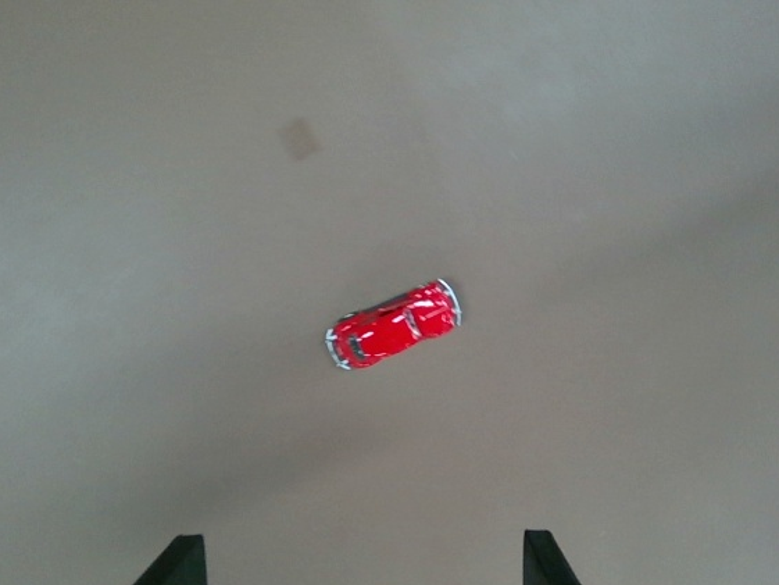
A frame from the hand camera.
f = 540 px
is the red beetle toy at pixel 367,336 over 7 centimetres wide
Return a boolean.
False
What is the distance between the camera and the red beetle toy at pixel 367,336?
45.0 centimetres
